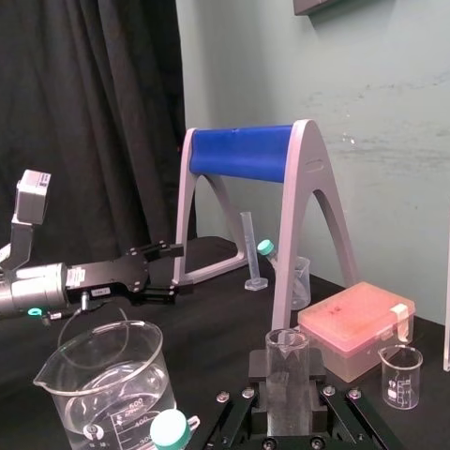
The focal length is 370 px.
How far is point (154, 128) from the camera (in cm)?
97.3
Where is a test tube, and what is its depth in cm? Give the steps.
Position in the image: (256, 283)
Edge pixels: (252, 225), (256, 290)
Size in pixels = sqrt((256 - 252)^2 + (290 - 225)^2) = 65 px
True size: about 11.5 cm
Distance from the camera = focal length * true size / size in pixels = 370 * 11.5 / 65 = 65.5 cm
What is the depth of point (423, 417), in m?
0.344
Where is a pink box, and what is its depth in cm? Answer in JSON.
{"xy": [365, 319], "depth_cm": 41.7}
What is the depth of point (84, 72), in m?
1.009
